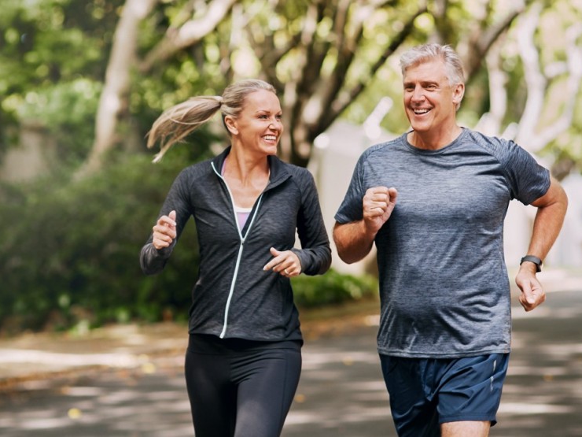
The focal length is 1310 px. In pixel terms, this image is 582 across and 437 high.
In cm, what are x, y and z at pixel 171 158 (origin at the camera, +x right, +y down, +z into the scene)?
(-167, -83, 1828)

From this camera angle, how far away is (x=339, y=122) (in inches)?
1171

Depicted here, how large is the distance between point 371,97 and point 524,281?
117 feet

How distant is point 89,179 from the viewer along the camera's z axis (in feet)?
57.6

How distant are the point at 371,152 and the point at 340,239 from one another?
33 cm

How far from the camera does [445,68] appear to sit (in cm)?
443

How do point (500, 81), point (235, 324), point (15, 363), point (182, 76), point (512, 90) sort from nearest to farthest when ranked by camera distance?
1. point (235, 324)
2. point (15, 363)
3. point (182, 76)
4. point (500, 81)
5. point (512, 90)

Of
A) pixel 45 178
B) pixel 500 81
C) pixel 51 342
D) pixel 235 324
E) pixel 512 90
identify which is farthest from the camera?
pixel 512 90

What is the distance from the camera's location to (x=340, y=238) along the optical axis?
4.54m

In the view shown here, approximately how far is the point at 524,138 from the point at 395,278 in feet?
89.0

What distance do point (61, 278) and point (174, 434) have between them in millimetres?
9099

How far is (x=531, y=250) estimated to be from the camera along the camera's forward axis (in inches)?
182

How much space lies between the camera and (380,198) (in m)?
4.19

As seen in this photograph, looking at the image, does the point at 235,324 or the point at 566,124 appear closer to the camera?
the point at 235,324

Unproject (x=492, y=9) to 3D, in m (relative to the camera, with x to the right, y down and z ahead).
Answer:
(3.47, -3.59, 22.91)

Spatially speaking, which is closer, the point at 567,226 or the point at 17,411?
the point at 17,411

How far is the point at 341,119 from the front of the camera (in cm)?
3786

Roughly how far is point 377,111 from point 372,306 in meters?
9.19

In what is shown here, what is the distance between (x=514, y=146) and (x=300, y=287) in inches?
634

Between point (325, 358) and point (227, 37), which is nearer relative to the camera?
point (325, 358)

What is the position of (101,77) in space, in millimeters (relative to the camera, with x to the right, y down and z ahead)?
(-3312, -2458, 22802)

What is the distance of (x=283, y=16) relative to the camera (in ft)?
69.2

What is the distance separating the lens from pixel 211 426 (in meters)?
4.68
